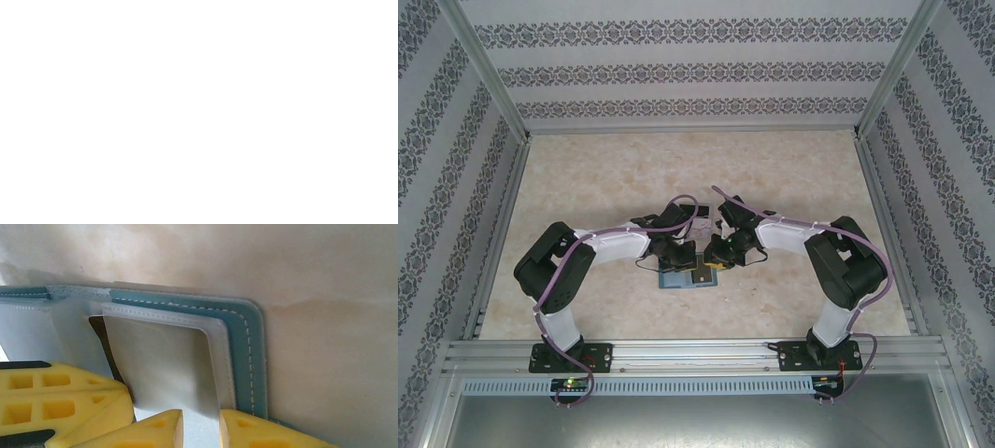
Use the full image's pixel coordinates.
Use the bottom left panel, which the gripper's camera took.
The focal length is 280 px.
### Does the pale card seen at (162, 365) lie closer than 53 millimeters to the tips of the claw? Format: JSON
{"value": true}

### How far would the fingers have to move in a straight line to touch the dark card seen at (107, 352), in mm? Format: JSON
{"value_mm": 52}

